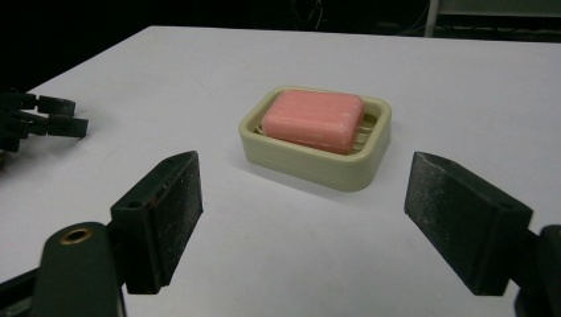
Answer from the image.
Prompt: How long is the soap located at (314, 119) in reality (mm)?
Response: 76 mm

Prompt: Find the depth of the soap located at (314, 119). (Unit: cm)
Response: 22.8 cm

